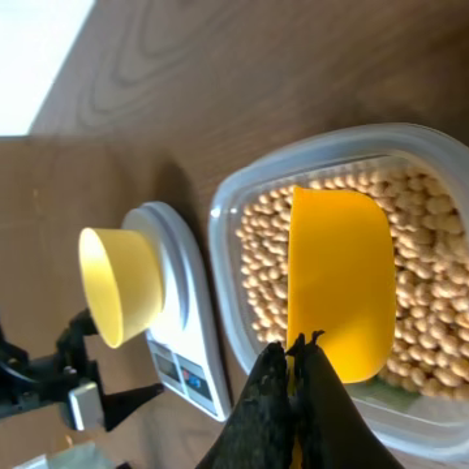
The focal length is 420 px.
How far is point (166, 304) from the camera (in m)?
0.41
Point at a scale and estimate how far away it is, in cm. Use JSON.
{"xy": [180, 332], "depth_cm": 42.1}
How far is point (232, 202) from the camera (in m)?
0.23
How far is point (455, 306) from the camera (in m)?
0.15
